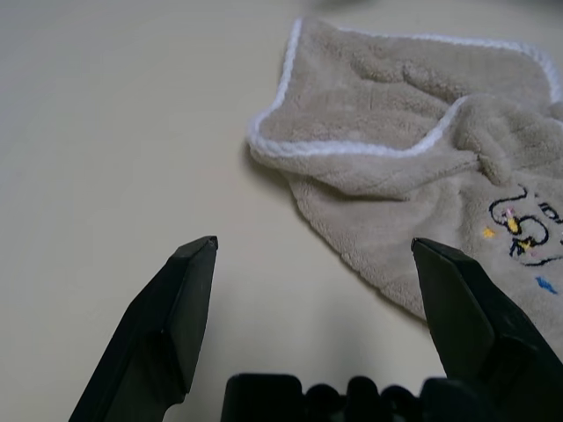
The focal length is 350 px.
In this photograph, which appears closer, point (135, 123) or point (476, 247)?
point (476, 247)

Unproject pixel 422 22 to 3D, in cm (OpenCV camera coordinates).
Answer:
(14.2, -19.4, 34.5)

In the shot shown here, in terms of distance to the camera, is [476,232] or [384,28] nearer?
[476,232]

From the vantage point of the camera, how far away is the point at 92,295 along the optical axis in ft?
0.686

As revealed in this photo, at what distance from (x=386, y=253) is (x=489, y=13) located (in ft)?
1.003

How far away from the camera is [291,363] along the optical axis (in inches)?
7.13

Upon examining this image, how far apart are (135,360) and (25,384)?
168 mm

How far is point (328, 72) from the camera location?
0.306 metres

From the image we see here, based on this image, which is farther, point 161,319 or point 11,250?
point 11,250

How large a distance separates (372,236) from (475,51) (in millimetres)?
226

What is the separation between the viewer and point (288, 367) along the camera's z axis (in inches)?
7.09

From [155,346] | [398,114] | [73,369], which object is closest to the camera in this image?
[155,346]

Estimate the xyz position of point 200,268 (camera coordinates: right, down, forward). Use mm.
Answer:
(-25, 17, 106)

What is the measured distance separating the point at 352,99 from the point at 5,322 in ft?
0.935

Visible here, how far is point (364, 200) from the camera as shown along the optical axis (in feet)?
0.743

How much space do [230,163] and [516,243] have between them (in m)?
0.193

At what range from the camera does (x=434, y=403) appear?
0.057 m

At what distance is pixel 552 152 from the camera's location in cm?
23.4

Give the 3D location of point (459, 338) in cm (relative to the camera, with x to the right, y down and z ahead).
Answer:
(4.4, 3.1, 8.4)

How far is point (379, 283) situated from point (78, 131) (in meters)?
0.270

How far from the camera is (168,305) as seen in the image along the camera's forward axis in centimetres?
8.3

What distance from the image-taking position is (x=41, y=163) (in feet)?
0.901

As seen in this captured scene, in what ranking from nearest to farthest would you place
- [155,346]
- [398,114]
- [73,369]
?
[155,346] < [73,369] < [398,114]
